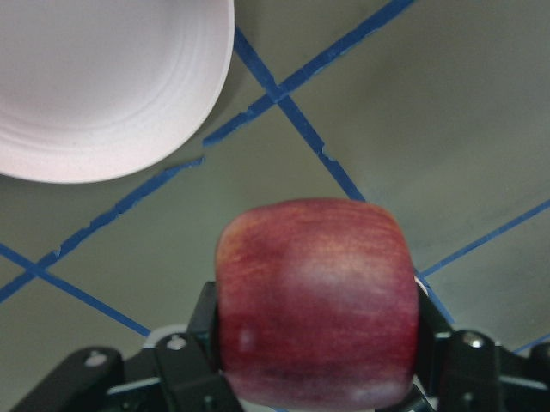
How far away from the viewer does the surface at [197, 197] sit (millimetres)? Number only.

306

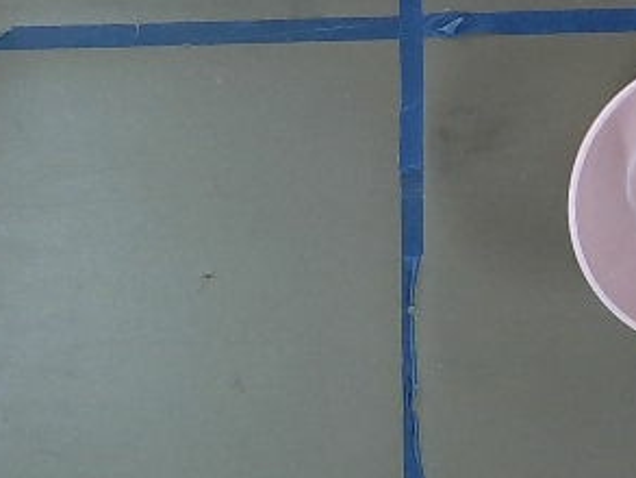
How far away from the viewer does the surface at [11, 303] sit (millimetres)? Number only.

468

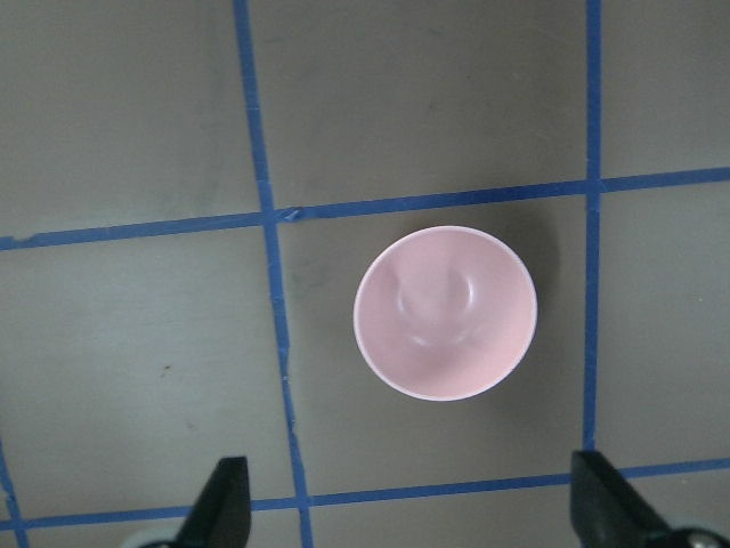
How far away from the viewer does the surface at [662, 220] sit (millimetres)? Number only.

386

